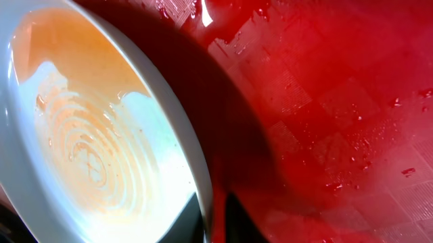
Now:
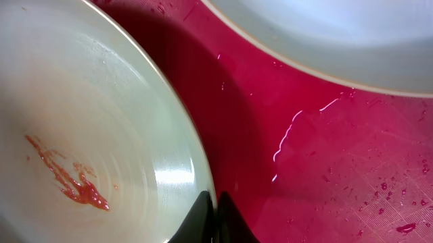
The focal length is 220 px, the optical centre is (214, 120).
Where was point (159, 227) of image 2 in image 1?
[106, 150]
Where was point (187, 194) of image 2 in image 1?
[120, 121]
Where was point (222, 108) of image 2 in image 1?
[144, 32]
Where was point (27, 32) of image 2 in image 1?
out of view
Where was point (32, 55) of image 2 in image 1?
out of view
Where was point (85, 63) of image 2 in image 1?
out of view
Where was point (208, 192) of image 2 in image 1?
on the gripper
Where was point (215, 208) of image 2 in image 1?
on the gripper
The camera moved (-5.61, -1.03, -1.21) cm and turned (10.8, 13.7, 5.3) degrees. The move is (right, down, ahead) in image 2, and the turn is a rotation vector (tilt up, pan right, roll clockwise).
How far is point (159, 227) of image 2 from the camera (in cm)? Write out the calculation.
Match in image 1: (106, 150)
Lens distortion: small
Corrected for the turn = (106, 150) rotated by (-10.8, -13.7, -5.3) degrees = (28, 219)
Shift in x = 28 - 159 = -131 px
Pixels from centre = 28 - 214 = -186 px
Depth = (focal length * move right - pixels from centre * move ahead) / shift = (220 * (-5.61) - (-186) * (-1.21)) / (-131) = (-1234.2 - 225.06) / (-131) = -1459.26 / (-131) = 11.1 cm
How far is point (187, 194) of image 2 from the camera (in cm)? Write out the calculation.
Match in image 1: (120, 121)
Lens distortion: small
Corrected for the turn = (120, 121) rotated by (-10.8, -13.7, -5.3) degrees = (48, 180)
Shift in x = 48 - 187 = -139 px
Pixels from centre = 48 - 214 = -166 px
Depth = (focal length * move right - pixels from centre * move ahead) / shift = (220 * (-5.61) - (-166) * (-1.21)) / (-139) = (-1234.2 - 200.86) / (-139) = -1435.06 / (-139) = 10.3 cm
